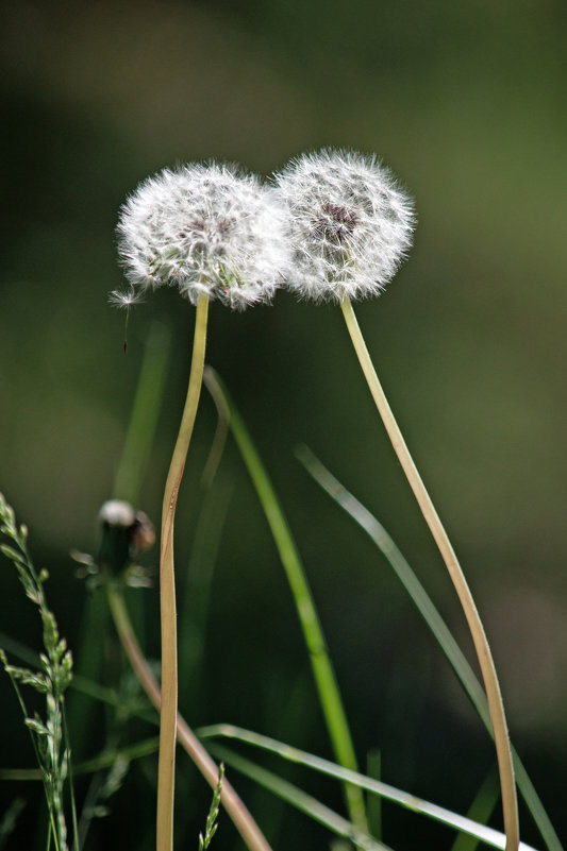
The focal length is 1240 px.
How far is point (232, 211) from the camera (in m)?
0.33
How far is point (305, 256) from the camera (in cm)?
33.8
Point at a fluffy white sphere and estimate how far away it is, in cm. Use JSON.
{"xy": [203, 236], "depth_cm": 31.7}
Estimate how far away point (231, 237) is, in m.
0.32
